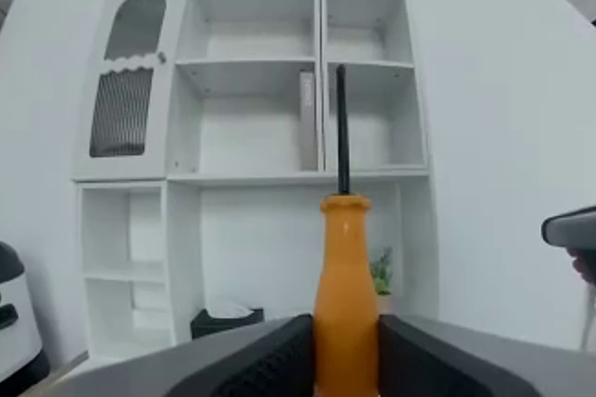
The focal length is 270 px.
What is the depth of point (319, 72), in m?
0.704
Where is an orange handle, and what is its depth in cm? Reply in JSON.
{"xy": [344, 313], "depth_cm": 10.7}
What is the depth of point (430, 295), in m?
0.729
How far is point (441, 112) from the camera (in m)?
1.012
